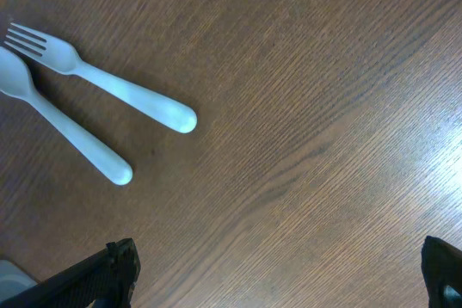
Would a gripper entering from the left border of the photo reach the fork near (56, 54) sooner than one entering from the right border?
Answer:
yes
If this photo were flipped vertically, would the fork near (56, 54) appear on the right or left side of the gripper?
Answer:
left
